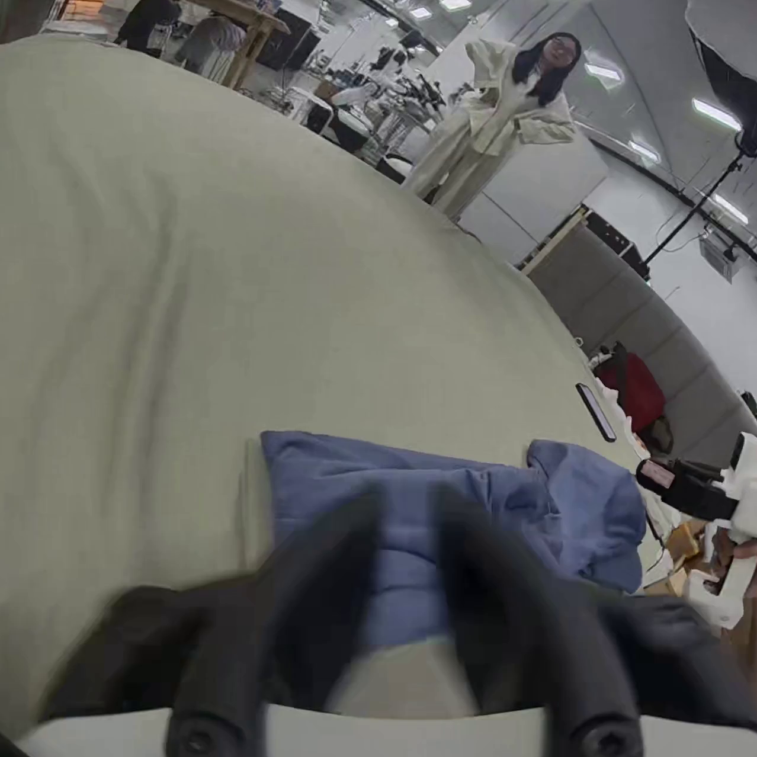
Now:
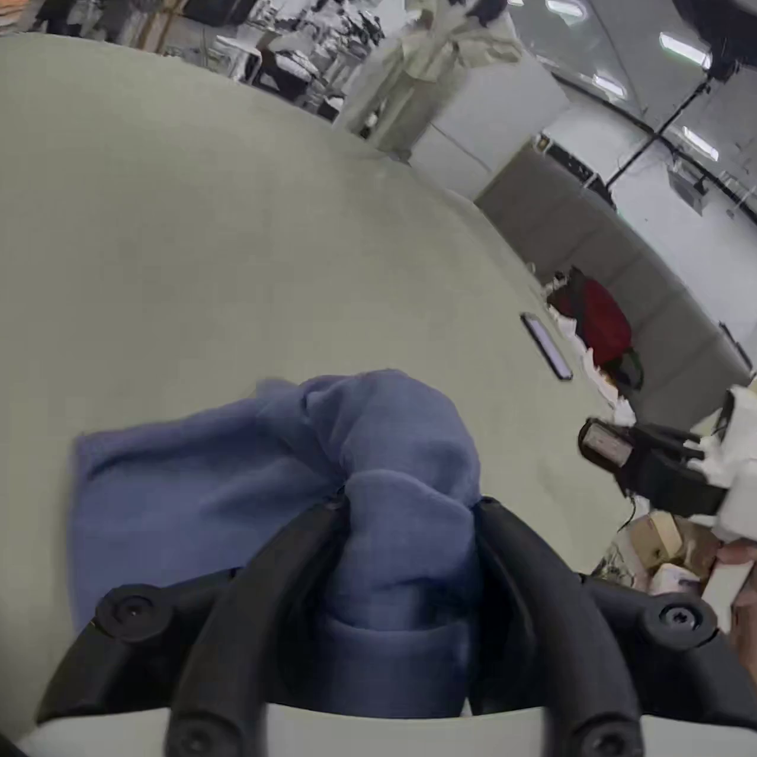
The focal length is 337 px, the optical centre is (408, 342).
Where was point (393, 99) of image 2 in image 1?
[457, 169]
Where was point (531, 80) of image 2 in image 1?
[576, 153]
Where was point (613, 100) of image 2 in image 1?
[647, 166]
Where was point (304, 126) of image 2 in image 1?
[401, 201]
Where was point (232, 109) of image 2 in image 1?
[349, 180]
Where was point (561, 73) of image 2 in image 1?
[598, 137]
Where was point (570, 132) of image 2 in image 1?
[607, 199]
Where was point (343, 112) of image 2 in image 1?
[411, 177]
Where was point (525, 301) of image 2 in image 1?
[578, 371]
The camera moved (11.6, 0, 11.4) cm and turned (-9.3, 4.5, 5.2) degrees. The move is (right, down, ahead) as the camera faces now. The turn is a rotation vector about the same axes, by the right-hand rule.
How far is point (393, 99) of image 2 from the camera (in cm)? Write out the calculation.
Match in image 1: (457, 169)
Lens distortion: too large to triangulate
Depth: about 129.1 cm
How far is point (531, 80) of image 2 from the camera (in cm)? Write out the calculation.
Match in image 1: (576, 153)
Lens distortion: too large to triangulate
Depth: about 241.7 cm
